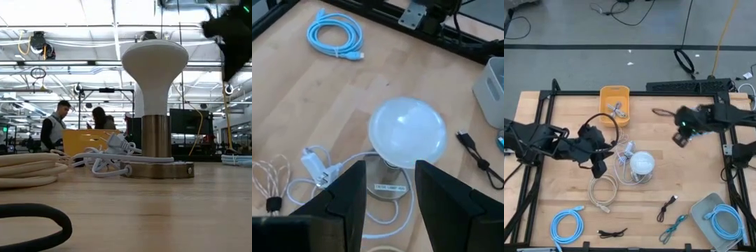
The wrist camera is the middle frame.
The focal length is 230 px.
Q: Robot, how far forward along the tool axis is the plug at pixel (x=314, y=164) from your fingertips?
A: Around 21.4 cm to go.
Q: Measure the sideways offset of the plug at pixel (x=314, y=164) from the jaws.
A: Best guess: 9.5 cm to the left.
